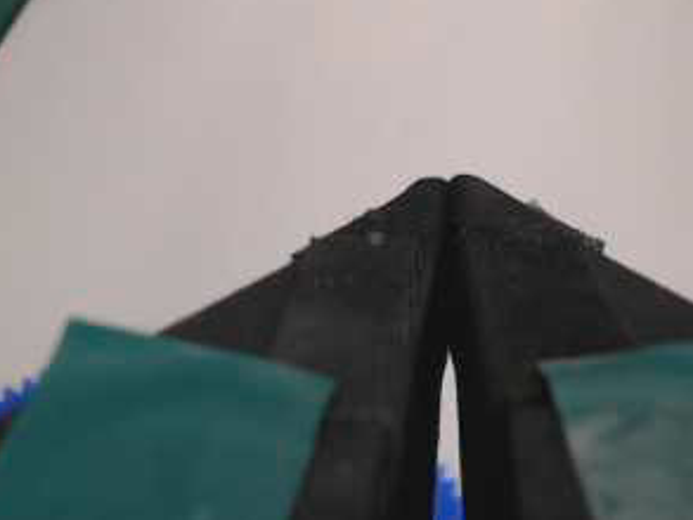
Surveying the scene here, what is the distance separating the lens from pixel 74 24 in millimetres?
418

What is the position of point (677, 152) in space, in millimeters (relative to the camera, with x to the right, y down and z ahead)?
(87, -28, 393)

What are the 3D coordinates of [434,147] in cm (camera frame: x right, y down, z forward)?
(2.3, -2.9, 39.1)

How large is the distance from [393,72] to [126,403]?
33.0cm

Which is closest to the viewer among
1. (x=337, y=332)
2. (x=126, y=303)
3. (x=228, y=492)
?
(x=228, y=492)

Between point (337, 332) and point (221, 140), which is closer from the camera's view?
point (337, 332)

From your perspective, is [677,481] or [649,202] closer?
[677,481]

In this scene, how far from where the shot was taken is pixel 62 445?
0.265 feet

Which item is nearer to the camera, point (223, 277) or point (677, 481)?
point (677, 481)

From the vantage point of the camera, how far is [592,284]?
0.110 meters

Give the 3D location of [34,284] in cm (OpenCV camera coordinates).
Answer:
(-7.4, 0.6, 36.2)

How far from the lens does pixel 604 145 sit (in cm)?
39.4

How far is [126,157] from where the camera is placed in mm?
387

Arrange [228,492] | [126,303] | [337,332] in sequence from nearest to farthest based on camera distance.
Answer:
1. [228,492]
2. [337,332]
3. [126,303]

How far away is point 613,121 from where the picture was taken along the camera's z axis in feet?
1.308

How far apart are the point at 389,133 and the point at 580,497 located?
1.044 feet

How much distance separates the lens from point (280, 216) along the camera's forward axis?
0.376 m

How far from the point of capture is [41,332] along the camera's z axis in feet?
1.161

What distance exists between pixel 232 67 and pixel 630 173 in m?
0.111

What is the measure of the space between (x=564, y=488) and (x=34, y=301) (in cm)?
29.2

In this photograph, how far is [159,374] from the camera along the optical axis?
0.284ft

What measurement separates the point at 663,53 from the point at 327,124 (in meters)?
0.098

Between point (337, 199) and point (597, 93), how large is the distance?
0.080 meters
